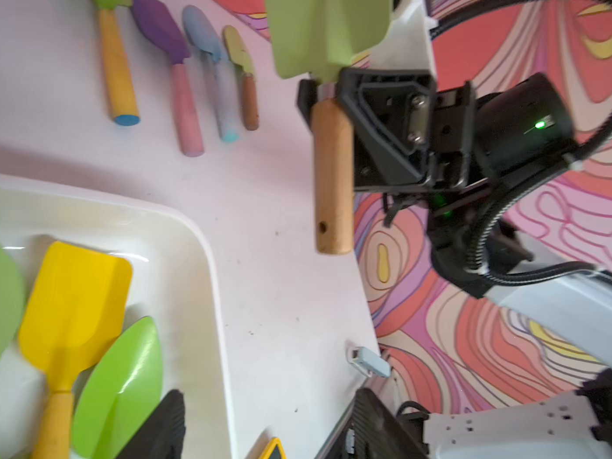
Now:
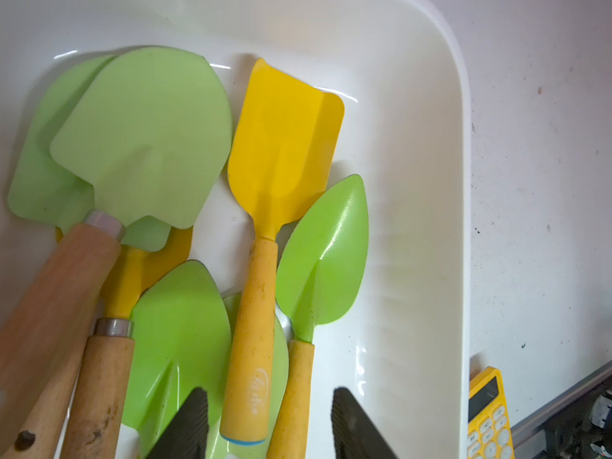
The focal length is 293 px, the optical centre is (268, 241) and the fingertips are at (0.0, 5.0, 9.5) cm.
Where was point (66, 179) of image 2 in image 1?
out of view
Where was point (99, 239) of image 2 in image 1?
out of view
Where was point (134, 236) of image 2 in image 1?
out of view
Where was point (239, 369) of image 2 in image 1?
out of view
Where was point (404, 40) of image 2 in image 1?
[170, 229]
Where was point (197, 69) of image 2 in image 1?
out of view
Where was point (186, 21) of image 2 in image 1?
out of view
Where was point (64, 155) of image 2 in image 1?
out of view
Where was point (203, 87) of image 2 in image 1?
out of view
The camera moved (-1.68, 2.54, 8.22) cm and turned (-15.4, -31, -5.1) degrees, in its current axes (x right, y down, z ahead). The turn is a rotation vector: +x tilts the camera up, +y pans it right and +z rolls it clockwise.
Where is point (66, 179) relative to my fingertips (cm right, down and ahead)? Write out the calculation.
Match in image 1: out of view, so can't triangulate
Estimated depth ≈ 13.6 cm
Right of the camera ≈ -9.4 cm
Down from the camera ≈ -2.7 cm
From the fingertips = (right, down, depth) - fingertips = (-9.4, -2.7, 13.6) - (0.0, 5.0, 9.5) = (-9.4, -7.7, 4.1) cm
Between the fingers? no
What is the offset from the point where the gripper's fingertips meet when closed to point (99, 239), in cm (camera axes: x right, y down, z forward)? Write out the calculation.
Match in image 1: out of view, so can't triangulate
Estimated depth ≈ 12.4 cm
Right of the camera = (x - centre x) × depth / focal length = (99 - 268) × 12.4 / 293 = -7.2 cm
Down from the camera = (y - centre y) × depth / focal length = (239 - 241) × 12.4 / 293 = -0.1 cm
From the fingertips = (right, down, depth) - fingertips = (-7.2, -0.1, 12.4) - (0.0, 5.0, 9.5) = (-7.2, -5.1, 2.9) cm
Between the fingers? no
